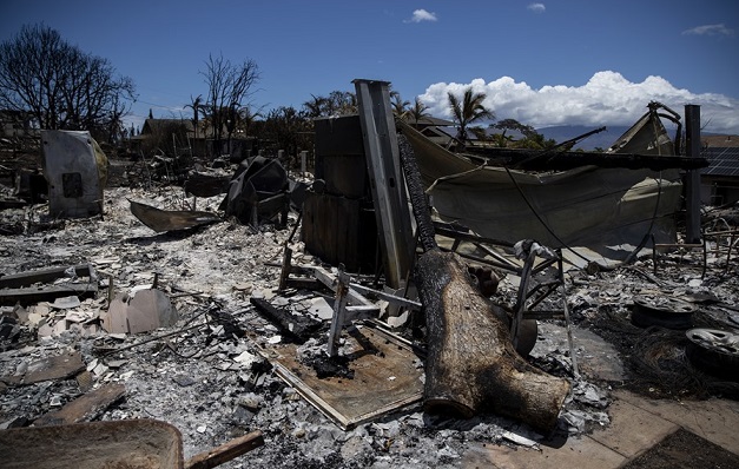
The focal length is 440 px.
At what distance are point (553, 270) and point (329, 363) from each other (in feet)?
16.1

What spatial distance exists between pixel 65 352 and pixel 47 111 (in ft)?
108

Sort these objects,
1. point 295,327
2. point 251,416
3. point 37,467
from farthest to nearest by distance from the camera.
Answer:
1. point 295,327
2. point 251,416
3. point 37,467

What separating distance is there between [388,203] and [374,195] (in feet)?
0.76

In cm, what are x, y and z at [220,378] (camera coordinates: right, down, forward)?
(-130, 126, 382)

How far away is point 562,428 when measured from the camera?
3.24 meters

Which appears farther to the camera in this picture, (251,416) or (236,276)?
(236,276)

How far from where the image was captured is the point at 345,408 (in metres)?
3.37

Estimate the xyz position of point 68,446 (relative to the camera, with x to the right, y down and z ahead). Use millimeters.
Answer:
(-1356, 954, 1970)

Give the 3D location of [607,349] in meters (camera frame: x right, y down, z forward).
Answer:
(2.58, 1.24, 4.72)

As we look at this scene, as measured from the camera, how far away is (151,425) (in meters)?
2.01

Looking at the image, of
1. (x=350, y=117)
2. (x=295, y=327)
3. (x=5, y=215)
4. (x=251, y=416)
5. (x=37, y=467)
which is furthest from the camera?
(x=5, y=215)

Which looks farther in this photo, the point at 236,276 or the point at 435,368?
the point at 236,276

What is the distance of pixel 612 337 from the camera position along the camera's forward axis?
5.01 m

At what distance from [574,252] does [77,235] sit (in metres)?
10.0

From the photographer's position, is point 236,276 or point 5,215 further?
point 5,215

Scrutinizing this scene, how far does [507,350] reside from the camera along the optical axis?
345cm

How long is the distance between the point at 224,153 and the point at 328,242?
25586mm

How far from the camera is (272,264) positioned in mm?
7186

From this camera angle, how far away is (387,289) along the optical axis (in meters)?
5.66

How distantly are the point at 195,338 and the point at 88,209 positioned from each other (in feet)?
27.4

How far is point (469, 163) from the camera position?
310 inches

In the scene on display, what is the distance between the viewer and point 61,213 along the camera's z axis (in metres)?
10.5
